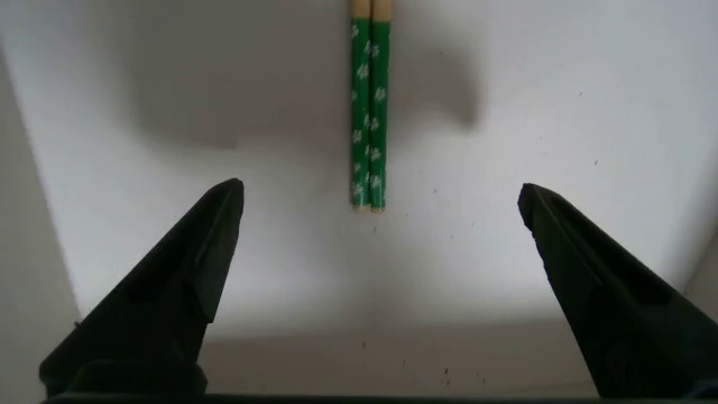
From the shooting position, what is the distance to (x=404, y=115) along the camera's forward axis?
14.7 centimetres

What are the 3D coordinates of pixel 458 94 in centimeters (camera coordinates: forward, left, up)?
(14.8, -4.0, 4.3)

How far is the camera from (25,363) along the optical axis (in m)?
0.125

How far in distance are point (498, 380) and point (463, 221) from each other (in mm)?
115

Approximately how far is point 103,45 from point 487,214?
0.544ft

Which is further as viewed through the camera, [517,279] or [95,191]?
[517,279]

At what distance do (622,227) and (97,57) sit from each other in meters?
0.243

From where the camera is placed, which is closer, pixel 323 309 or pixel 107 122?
pixel 107 122

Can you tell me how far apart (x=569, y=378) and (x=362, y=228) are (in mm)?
177

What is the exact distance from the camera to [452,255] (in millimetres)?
179

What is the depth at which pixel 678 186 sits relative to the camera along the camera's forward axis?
0.184 metres

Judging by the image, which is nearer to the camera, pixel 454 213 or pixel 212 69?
pixel 212 69

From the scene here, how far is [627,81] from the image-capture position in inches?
6.13

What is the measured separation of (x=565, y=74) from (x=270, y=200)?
0.436 feet

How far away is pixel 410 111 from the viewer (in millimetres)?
147

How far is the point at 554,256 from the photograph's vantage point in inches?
4.10

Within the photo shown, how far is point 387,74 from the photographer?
0.448 feet

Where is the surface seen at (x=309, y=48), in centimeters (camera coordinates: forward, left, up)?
(13.2, 1.8, 5.5)

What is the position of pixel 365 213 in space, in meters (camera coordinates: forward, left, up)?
(0.163, -0.003, -0.005)

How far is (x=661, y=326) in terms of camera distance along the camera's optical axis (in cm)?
7.0

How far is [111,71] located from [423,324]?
6.97 inches
